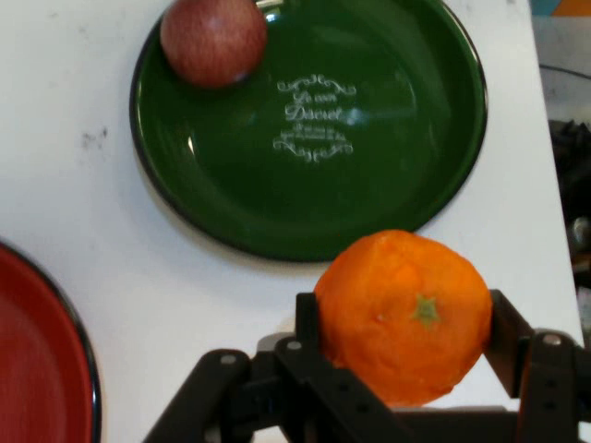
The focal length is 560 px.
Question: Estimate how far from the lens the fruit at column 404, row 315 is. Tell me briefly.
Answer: It's about 16 cm away.

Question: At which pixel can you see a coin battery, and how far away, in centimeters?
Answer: This photo doesn't show any coin battery.

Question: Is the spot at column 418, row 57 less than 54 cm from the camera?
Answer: yes

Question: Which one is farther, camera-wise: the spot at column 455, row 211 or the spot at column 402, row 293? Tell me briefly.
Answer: It would be the spot at column 455, row 211.

